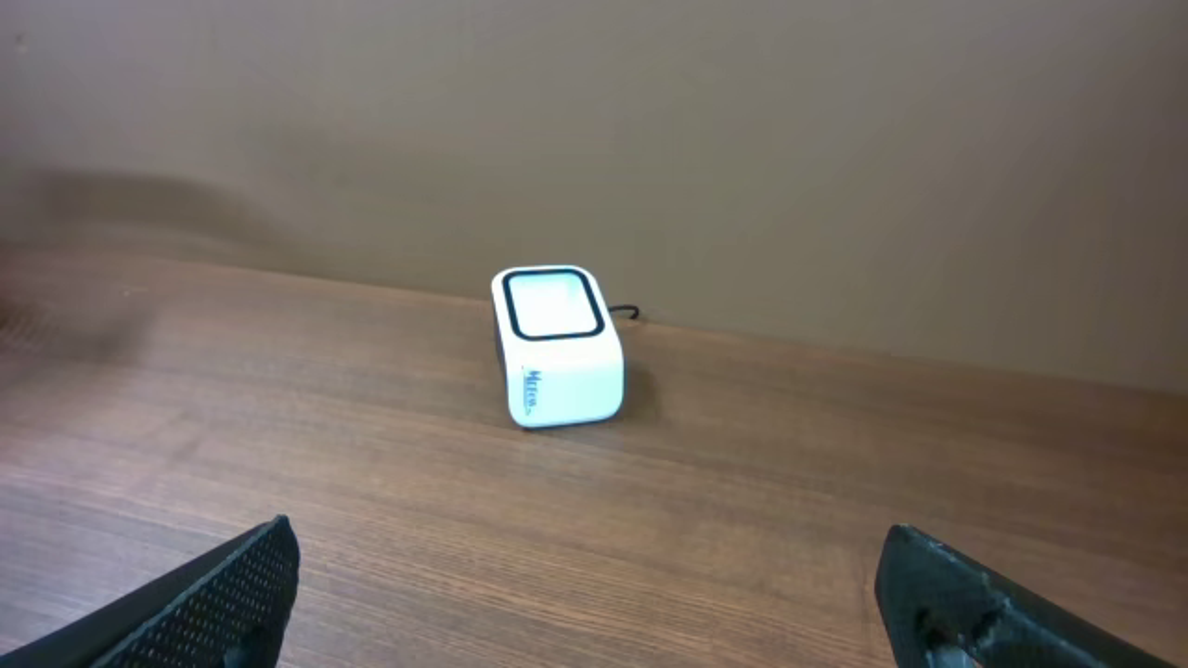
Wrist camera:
(1) Would you say the scanner at (554,347) is wider than 5 centimetres? Answer yes or no.
Solution: yes
(2) Please tell me the depth of the scanner at (554,347) as seen from the camera. In cm, please. Round it. Just the number.
Solution: 45
